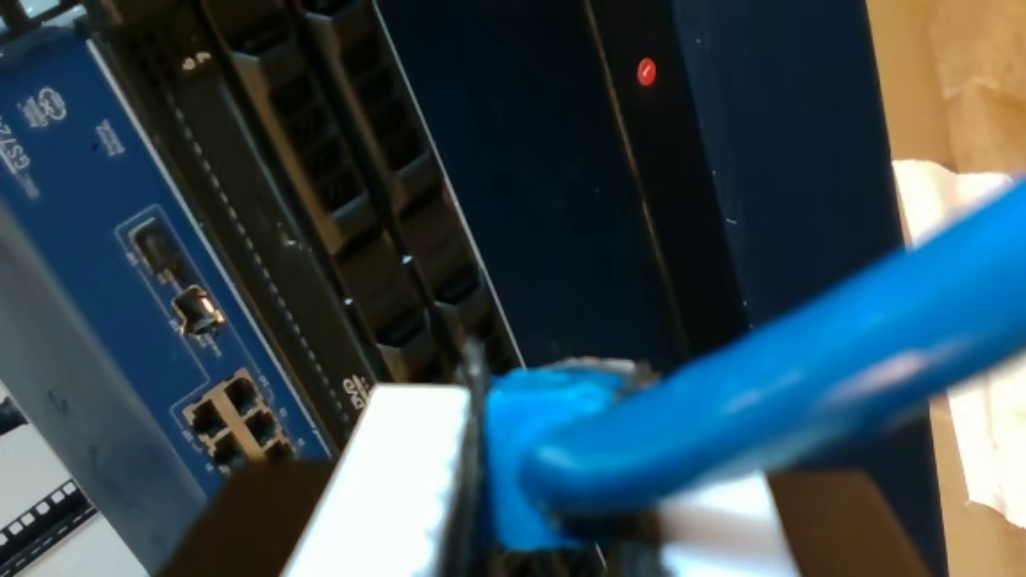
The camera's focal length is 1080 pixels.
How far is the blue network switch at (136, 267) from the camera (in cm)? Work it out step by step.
Actual size ≈ 4.3 cm
Opposite edges: (71, 306), (200, 230)
Apparent size = √((200 - 71)² + (306 - 230)²) = 150 px
Depth = focal length × actual size / apparent size = 1080 × 4.3 / 150 = 31.0 cm
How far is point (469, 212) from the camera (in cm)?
40.8
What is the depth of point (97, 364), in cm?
34.6
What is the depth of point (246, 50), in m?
0.324
